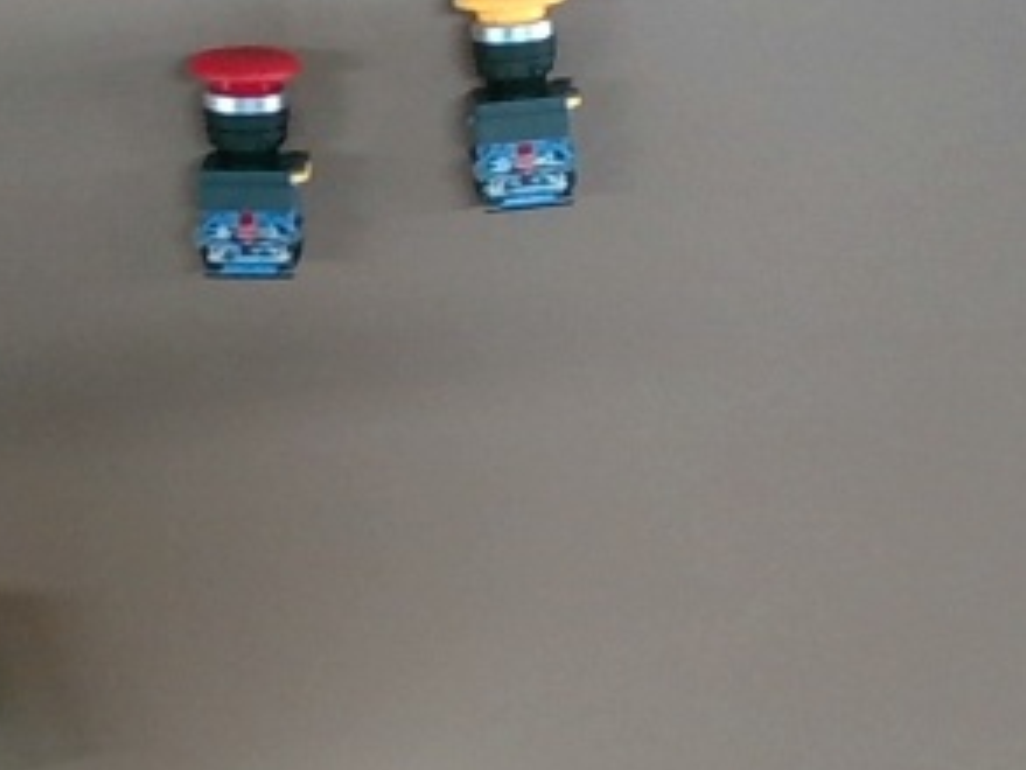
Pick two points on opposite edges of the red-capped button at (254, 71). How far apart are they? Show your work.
Real size: about 3.7 cm
Edge pixels: (190, 71), (299, 71)
Size in the image = 299 - 190 = 109 px
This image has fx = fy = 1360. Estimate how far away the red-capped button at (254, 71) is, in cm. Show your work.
Depth = focal length * real size / size in the image = 1360 * 3.7 / 109 = 46.2 cm
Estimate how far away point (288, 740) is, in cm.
58.2
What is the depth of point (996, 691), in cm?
60.2
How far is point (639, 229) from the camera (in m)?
0.52
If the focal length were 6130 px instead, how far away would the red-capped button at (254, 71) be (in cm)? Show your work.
Depth = focal length * real size / size in the image = 6130 * 3.7 / 109 = 208.1 cm
